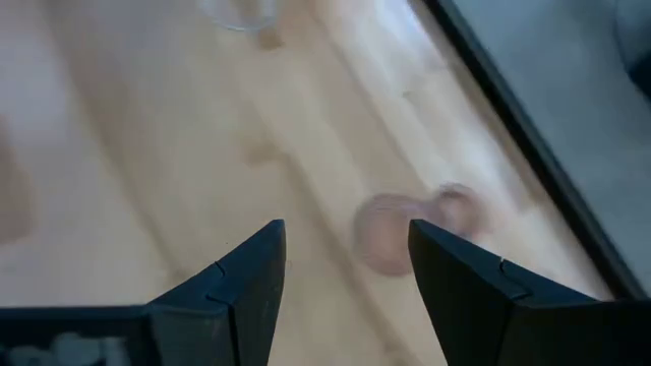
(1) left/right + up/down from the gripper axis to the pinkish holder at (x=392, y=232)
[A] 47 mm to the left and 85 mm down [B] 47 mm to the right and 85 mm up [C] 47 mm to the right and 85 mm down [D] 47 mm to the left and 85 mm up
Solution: C
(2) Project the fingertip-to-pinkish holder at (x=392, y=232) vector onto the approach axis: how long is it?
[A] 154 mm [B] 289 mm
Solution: A
